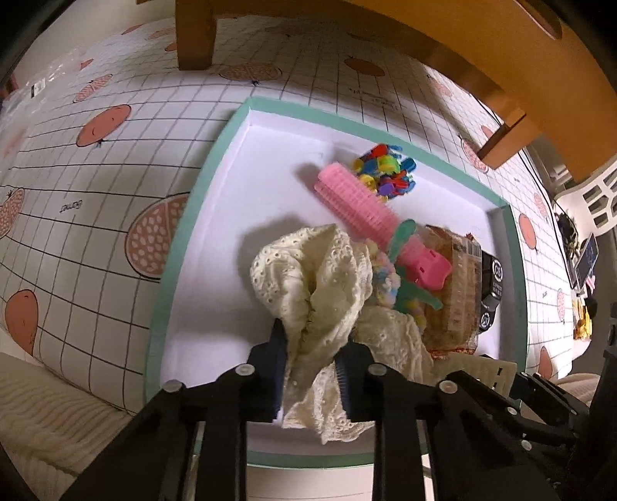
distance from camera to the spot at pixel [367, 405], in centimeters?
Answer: Depth: 6.8 cm.
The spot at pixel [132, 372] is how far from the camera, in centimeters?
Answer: Roughly 9.9 cm from the viewpoint.
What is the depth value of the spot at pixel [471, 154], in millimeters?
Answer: Estimated at 242 mm.
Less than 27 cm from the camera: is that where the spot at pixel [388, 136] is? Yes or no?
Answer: Yes
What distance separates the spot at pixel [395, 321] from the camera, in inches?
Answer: About 4.1 in.
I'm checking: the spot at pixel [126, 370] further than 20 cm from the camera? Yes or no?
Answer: No
